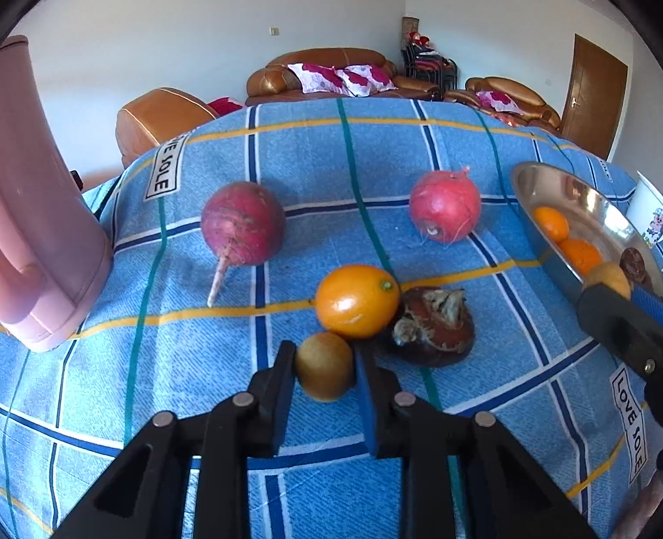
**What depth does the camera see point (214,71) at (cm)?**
Roughly 165 centimeters.

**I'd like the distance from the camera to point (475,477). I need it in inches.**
2 inches or so.

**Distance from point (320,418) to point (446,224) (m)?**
Somewhere around 0.13 meters.

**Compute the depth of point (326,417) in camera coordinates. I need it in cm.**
10 centimeters from the camera.

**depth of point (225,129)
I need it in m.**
Close to 0.19 meters.

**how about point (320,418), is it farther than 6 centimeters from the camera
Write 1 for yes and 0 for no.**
1

